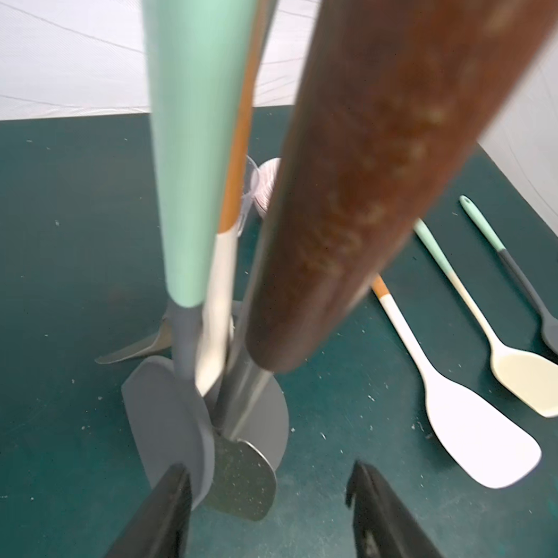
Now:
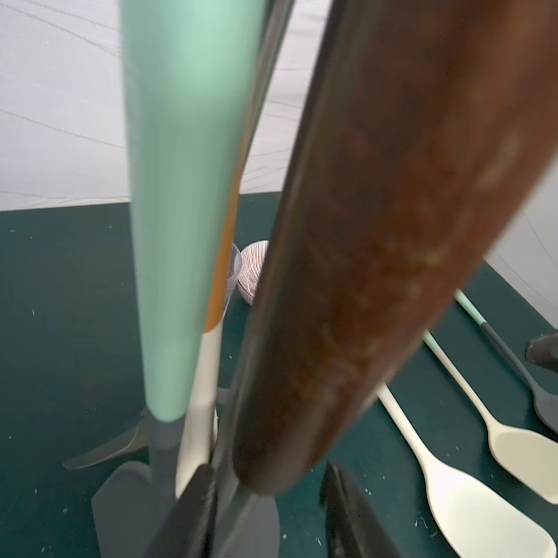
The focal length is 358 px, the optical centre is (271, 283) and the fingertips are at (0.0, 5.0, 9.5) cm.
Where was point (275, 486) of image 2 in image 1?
[285, 361]
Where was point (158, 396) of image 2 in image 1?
[178, 282]
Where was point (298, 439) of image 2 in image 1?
[305, 313]
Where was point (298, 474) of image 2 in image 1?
[306, 349]
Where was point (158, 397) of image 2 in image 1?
[178, 282]
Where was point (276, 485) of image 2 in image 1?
[285, 360]
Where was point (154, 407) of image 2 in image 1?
[175, 294]
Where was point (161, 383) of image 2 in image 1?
[180, 267]
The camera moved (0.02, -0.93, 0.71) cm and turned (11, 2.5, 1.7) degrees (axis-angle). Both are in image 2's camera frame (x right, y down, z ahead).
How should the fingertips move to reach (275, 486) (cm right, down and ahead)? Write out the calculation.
Match in image 1: (285, 361)
Lens distortion: small, but non-square pixels can throw off triangulation
Depth by eye ≈ 8.4 cm
Right of the camera ≈ 0.1 cm
Down from the camera ≈ 4.5 cm
From the fingertips = (right, down, depth) − fingertips = (0.1, 4.5, 8.4) − (0.0, 5.0, 9.5) = (0.1, -0.5, -1.1) cm
Between the fingers? yes
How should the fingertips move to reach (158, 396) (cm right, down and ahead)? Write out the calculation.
Match in image 1: (178, 282)
Lens distortion: small, but non-square pixels can throw off triangulation
Depth by eye ≈ 10.0 cm
Right of the camera ≈ -3.2 cm
Down from the camera ≈ 3.0 cm
From the fingertips = (right, down, depth) − fingertips = (-3.2, 3.0, 10.0) − (0.0, 5.0, 9.5) = (-3.2, -2.0, 0.5) cm
Between the fingers? maybe
